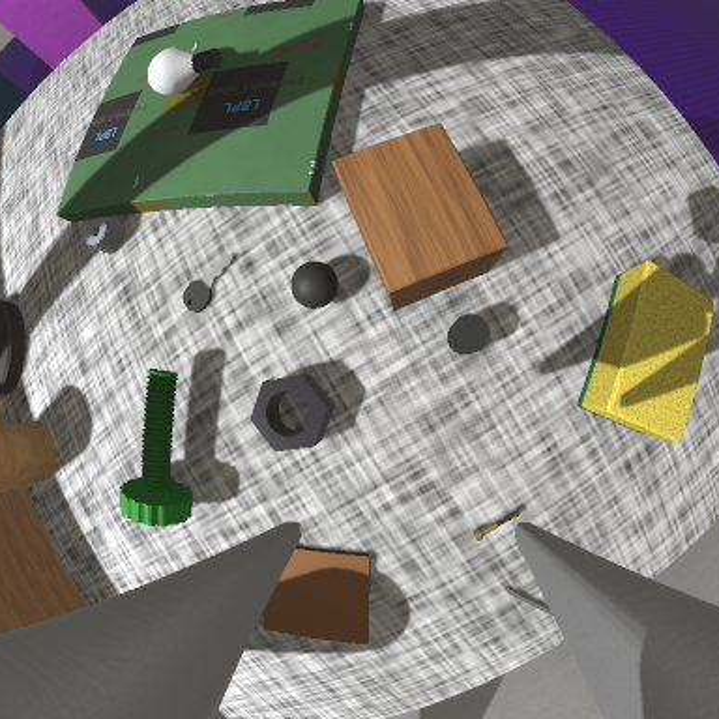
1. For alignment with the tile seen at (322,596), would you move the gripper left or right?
left
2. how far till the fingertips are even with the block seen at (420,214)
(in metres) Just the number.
0.064
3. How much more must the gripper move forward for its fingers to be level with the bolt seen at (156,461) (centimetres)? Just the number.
8.0
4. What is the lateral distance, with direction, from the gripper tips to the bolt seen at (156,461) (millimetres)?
145 left
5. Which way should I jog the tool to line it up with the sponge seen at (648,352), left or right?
right
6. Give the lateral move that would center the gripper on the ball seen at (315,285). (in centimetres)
4.8 left
